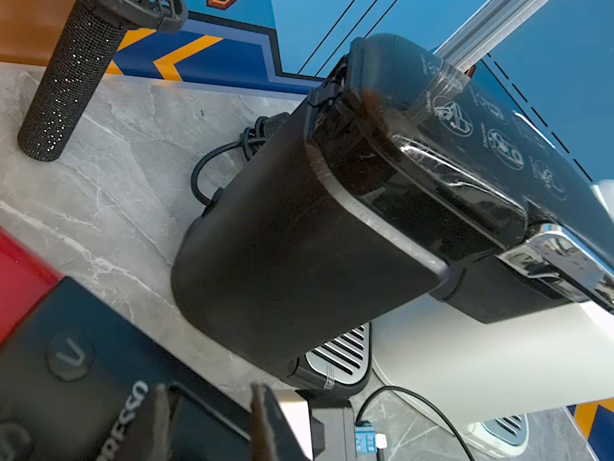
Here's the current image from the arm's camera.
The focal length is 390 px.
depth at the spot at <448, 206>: 21.0 cm.
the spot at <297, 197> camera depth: 22.9 cm.
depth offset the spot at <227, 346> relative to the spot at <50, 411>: 26.2 cm.
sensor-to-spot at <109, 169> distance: 34.0 cm.
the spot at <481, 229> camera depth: 21.8 cm.
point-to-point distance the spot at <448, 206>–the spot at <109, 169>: 28.5 cm.
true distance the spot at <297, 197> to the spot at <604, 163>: 56.2 cm.
